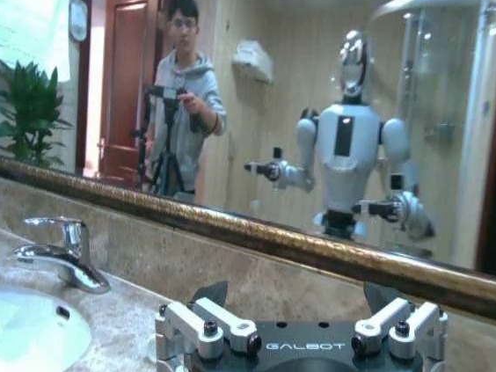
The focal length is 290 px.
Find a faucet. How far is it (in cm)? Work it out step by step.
Pixel: (78, 272)
Edge pixels: (58, 274), (82, 222)
Size in the image = sqrt((82 - 58)^2 + (274 - 222)^2) = 57 px
True size: about 13.0 cm
Distance = focal length * true size / size in the image = 290 * 13.0 / 57 = 66.1 cm
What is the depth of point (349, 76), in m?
1.24
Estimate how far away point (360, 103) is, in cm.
127.2
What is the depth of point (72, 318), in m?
0.58
